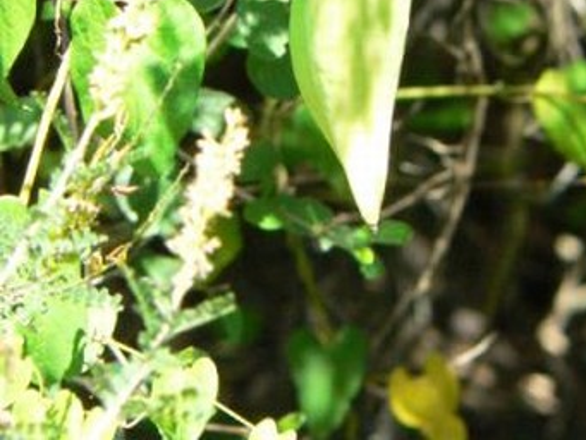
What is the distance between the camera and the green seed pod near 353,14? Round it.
roughly 72 centimeters
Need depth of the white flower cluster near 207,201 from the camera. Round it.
roughly 66 centimeters
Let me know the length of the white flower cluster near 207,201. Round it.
roughly 5 centimeters
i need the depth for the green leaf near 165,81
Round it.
roughly 75 centimeters
